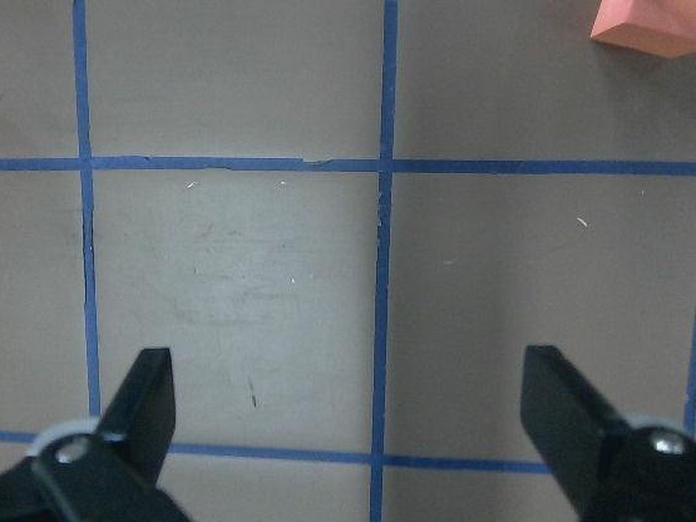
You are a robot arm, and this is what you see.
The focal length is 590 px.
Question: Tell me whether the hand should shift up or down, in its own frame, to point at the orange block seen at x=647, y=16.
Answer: up

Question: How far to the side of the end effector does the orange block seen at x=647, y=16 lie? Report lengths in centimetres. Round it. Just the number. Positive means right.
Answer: 20

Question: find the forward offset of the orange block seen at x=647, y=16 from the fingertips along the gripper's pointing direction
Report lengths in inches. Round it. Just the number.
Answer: 9

